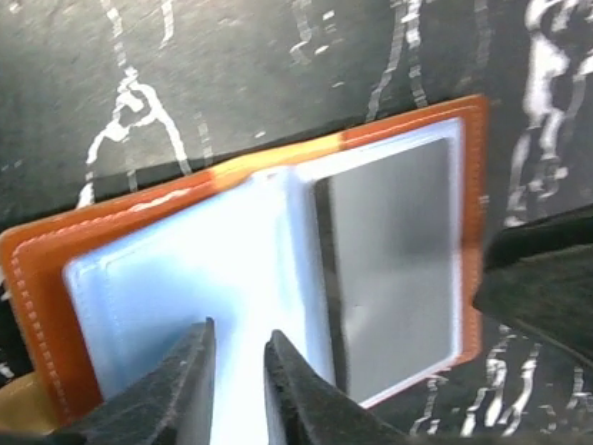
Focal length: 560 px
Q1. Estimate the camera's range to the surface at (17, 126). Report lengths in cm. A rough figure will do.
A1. approx. 13 cm

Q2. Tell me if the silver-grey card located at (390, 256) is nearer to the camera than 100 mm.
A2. no

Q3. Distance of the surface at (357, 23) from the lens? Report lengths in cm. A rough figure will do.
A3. approx. 17 cm

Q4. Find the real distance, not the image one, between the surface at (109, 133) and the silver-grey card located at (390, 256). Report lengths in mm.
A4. approx. 96 mm

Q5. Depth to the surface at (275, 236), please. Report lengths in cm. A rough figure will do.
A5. approx. 16 cm

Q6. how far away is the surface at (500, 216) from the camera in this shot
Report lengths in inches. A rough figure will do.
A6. approx. 9 in

